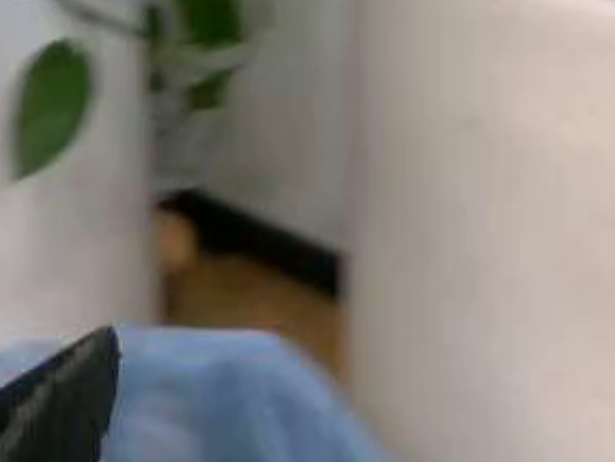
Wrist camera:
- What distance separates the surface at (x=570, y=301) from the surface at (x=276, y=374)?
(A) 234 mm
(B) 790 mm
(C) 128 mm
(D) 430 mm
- (C)
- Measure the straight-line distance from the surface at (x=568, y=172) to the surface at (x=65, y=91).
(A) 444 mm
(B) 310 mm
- (A)
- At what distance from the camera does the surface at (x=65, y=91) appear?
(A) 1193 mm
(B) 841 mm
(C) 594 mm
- (C)
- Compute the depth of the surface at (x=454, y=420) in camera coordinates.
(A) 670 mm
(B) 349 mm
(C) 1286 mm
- (B)
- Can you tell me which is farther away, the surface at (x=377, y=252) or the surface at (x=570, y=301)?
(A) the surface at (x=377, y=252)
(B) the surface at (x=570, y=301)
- (A)
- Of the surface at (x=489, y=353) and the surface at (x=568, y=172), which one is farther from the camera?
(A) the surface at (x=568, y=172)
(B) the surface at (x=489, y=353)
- (B)
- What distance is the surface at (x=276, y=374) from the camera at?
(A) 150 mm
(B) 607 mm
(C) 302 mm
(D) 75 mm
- (C)
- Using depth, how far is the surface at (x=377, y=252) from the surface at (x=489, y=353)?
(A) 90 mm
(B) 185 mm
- (A)
